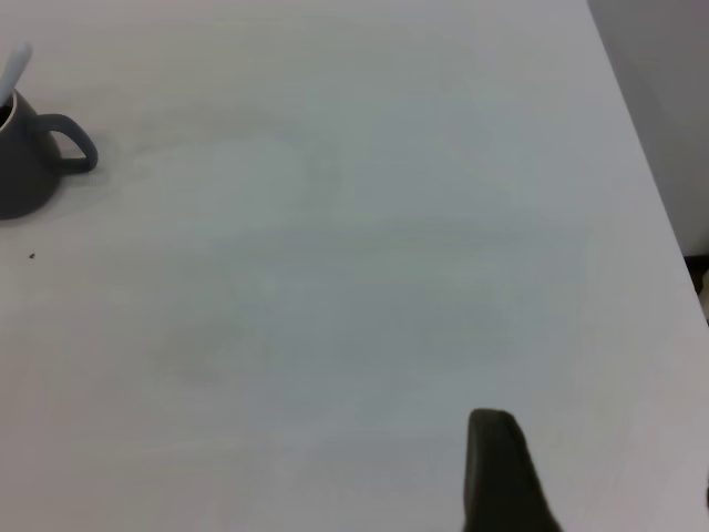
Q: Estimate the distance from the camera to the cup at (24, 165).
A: The camera is 21.1 inches from the cup at (24, 165).
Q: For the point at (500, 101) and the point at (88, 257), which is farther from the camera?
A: the point at (500, 101)
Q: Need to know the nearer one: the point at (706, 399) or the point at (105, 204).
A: That would be the point at (706, 399).
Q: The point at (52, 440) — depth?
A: The depth is 18.5 inches.
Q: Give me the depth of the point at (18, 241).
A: Depth: 21.8 inches.
